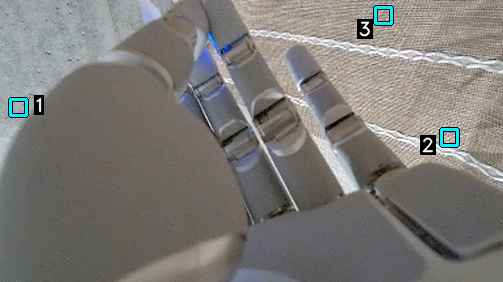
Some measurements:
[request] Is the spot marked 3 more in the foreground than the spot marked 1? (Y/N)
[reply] Y
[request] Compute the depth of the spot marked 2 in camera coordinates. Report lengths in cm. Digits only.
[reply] 38
